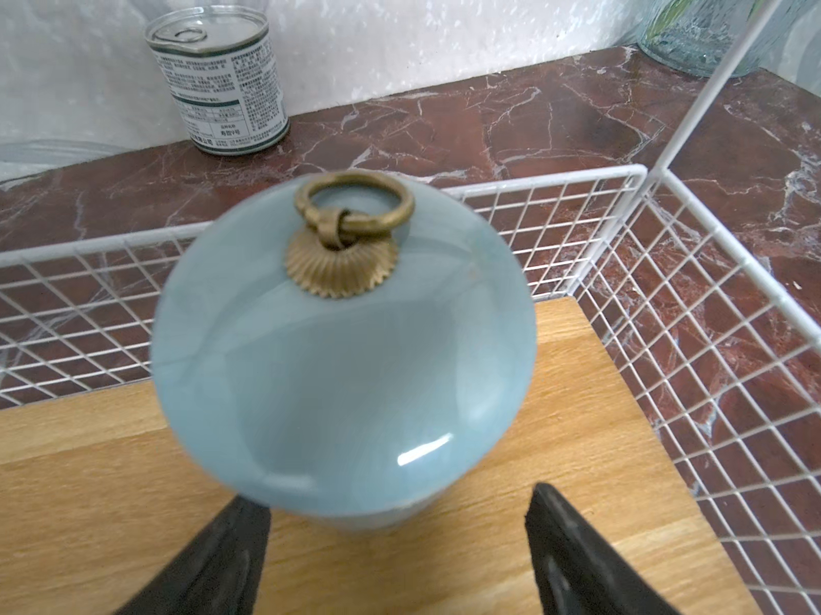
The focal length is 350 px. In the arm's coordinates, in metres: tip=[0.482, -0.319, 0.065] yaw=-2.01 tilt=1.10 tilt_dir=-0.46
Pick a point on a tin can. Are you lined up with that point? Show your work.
Tin can: at (210, 43)
Going straight down, the gripper lands at: (398, 501)
Error right in the image ≈ -0.113 m
Error up in the image ≈ 0.226 m
Image right, in the arm's axes = (cos(yaw), sin(yaw)) = (cos(-2.01), sin(-2.01)) = (-0.425, -0.905)
Image up, in the arm's axes = (-sin(yaw), cos(yaw)) = (0.905, -0.425)
Move = error right × image right + error up × image up = -0.113 × (-0.425, -0.905) + 0.226 × (0.905, -0.425) = (0.253, 0.006) m
Goal = tip + move = (0.482, -0.319) + (0.253, 0.006) = (0.735, -0.313) m
Distance to move = √(0.253² + 0.006²) = 0.253 m
Lined up (within 0.02 m)? 0.253 ≥ 0.02, so no
